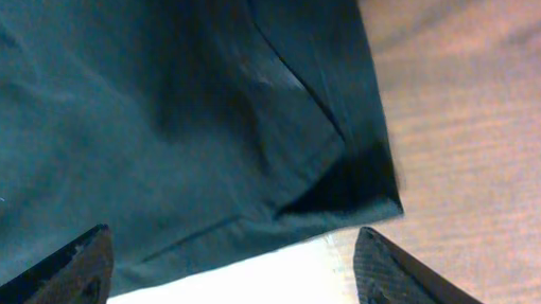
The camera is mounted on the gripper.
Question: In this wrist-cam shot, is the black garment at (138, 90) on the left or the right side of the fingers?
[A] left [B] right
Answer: [A] left

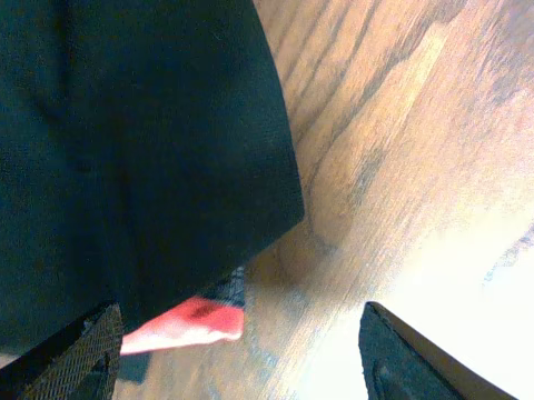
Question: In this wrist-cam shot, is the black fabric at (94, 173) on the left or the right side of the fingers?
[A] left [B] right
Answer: [A] left

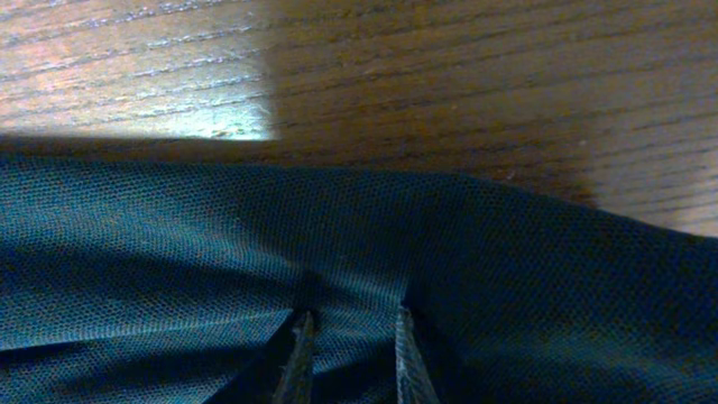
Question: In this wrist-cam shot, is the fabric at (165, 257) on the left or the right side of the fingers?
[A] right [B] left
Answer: [B] left

